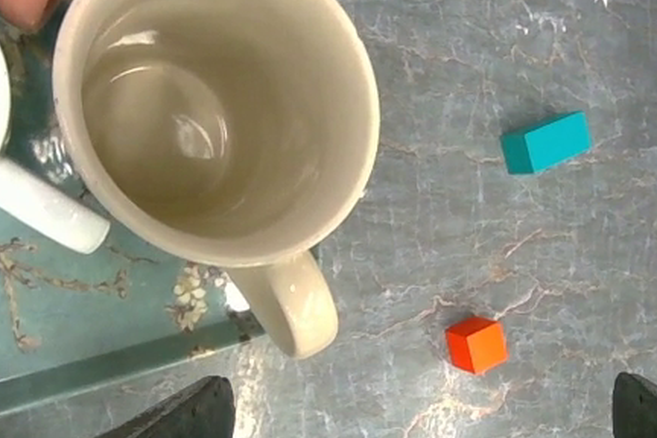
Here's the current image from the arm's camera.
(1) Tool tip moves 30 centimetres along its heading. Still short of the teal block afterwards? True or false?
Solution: False.
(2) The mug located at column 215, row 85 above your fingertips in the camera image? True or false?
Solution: True.
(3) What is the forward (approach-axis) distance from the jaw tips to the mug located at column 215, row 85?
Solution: Approx. 18.1 centimetres.
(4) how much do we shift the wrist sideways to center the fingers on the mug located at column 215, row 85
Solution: Left by 9.2 centimetres.
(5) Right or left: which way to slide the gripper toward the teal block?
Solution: Right.
